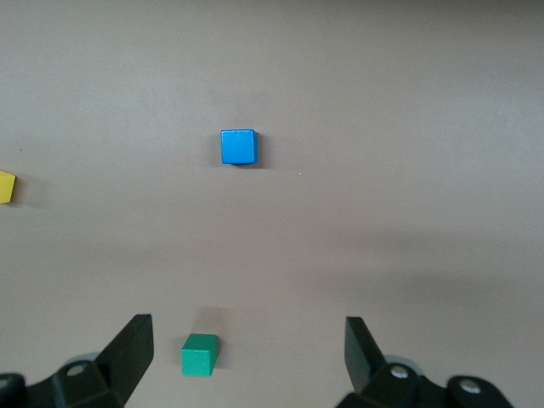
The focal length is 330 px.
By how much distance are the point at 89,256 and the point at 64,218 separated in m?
0.078

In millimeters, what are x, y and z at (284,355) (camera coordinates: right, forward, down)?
(18, 584, 268)

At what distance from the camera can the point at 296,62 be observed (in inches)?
20.07

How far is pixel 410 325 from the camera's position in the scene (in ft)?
1.844

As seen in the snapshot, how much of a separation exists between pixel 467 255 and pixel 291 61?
0.425m

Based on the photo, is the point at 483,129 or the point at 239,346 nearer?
the point at 483,129

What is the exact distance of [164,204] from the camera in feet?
1.821

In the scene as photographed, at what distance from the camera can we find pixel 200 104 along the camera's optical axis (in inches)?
20.78

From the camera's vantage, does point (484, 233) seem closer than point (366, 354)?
No

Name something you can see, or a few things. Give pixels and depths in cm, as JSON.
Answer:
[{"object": "dark green cube", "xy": [200, 354], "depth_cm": 53.5}]

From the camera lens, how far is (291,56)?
1.670 feet

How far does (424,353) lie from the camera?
568 mm

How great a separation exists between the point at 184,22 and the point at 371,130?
338 millimetres

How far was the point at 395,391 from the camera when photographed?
3.75 inches

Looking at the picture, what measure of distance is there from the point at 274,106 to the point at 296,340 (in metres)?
0.401

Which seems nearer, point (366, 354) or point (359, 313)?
point (366, 354)

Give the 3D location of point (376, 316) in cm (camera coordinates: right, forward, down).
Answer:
(17.7, 56.3, 19.1)

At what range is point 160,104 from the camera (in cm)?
53.1
